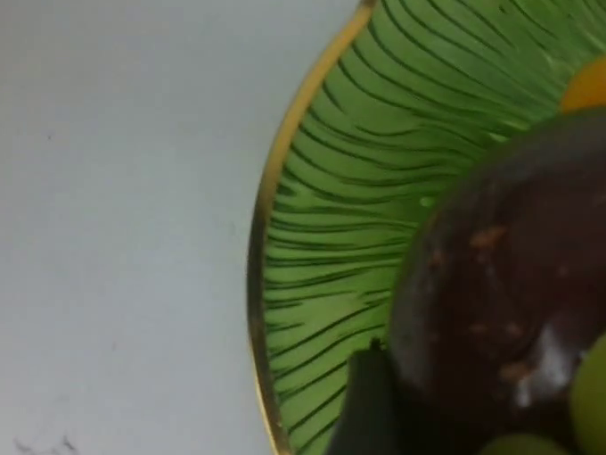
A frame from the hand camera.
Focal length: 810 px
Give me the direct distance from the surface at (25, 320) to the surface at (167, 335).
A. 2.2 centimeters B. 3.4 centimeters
B

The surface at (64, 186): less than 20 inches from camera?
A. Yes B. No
A

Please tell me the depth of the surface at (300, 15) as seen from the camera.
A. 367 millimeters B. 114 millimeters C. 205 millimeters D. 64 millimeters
C

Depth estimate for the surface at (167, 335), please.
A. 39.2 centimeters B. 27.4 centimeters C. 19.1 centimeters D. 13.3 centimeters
C

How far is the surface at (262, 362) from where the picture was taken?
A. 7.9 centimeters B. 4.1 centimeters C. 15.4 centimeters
C

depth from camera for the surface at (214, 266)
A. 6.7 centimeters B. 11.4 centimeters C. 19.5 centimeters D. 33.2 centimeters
C

